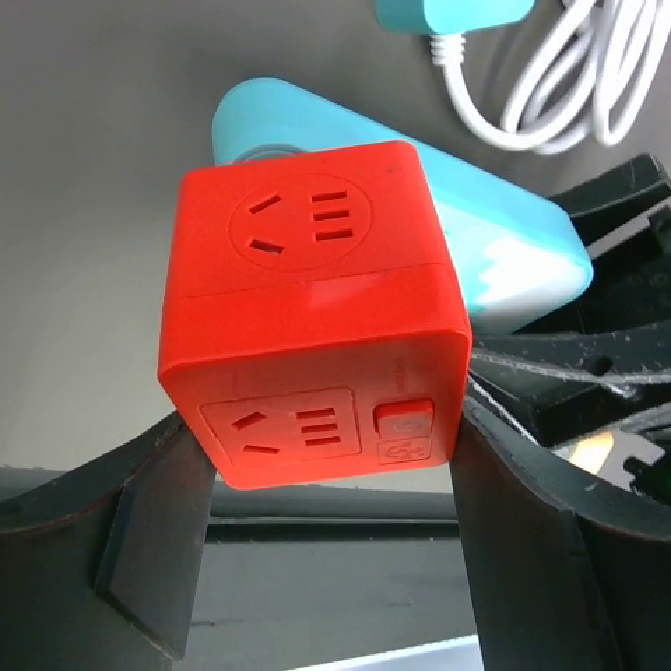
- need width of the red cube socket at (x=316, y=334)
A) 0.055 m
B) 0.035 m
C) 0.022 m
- A) 0.055 m
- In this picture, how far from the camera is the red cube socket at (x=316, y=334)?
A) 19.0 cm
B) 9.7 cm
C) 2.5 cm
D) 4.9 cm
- B) 9.7 cm
